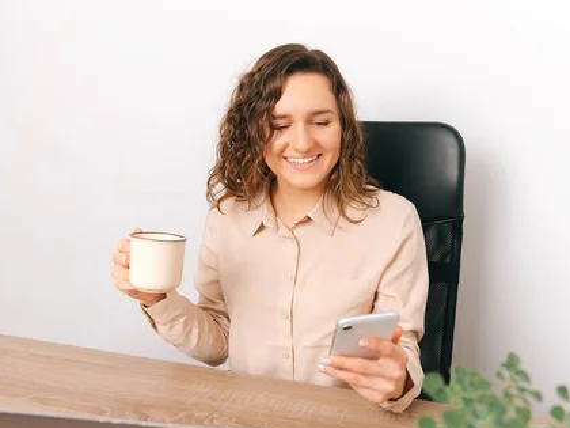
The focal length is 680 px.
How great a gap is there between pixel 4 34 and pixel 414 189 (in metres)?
1.53

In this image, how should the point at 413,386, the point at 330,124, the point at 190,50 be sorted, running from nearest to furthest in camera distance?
the point at 413,386
the point at 330,124
the point at 190,50

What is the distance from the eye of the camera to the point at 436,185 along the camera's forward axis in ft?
4.63

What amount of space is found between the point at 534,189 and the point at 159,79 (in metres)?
1.13

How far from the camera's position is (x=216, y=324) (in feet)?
4.66

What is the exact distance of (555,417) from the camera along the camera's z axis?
42 centimetres

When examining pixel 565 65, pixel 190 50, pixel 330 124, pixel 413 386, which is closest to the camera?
pixel 413 386

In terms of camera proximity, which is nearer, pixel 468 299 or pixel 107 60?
pixel 468 299

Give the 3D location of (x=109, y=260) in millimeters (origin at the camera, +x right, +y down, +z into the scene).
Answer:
(-565, 149, 2244)

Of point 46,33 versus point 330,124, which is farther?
point 46,33

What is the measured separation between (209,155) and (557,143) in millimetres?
983

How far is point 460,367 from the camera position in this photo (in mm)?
482

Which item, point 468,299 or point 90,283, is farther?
point 90,283

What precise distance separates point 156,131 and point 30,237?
2.03ft

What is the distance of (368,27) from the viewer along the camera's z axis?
1819 mm

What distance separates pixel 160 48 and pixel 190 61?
0.35ft

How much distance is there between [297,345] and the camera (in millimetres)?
1345

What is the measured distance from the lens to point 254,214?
4.72 ft

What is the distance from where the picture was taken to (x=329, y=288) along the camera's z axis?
4.39 feet

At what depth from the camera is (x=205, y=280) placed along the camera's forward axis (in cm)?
145

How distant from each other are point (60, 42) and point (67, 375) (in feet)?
4.61

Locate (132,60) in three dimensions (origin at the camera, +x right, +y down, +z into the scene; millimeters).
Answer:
(-458, -462, 2104)

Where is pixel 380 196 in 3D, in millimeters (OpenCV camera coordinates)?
(194, -36, 1378)
